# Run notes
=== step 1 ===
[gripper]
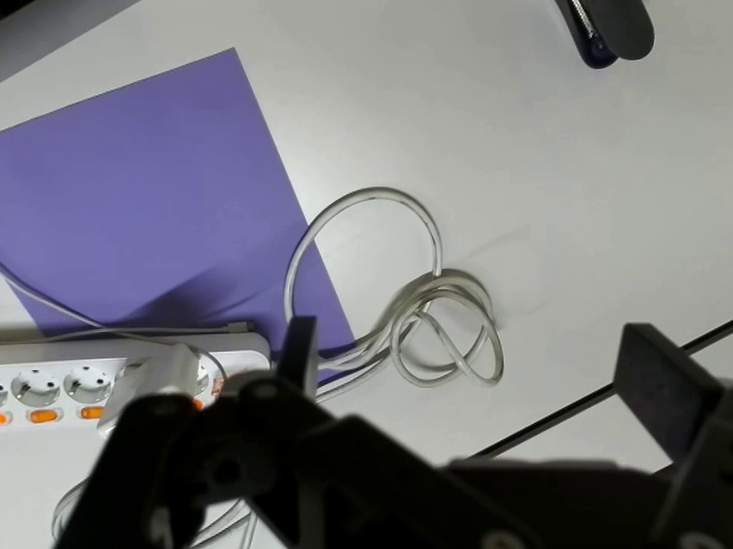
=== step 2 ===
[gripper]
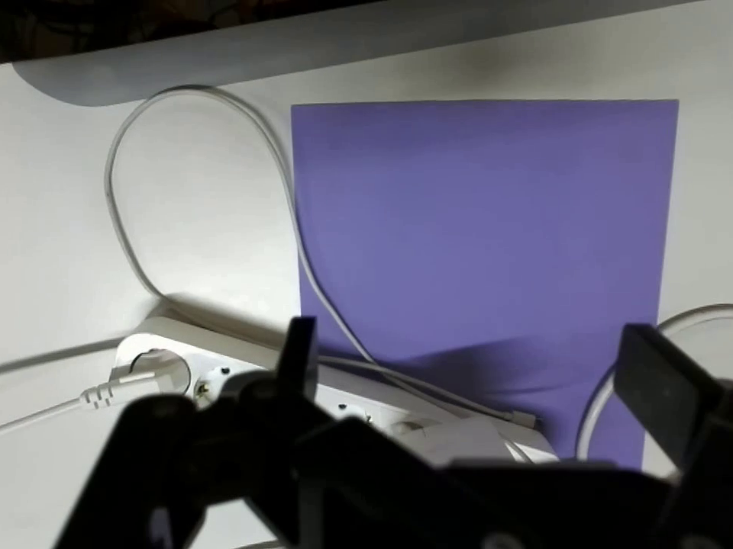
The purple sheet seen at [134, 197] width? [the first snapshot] That'd be about 0.247 meters.
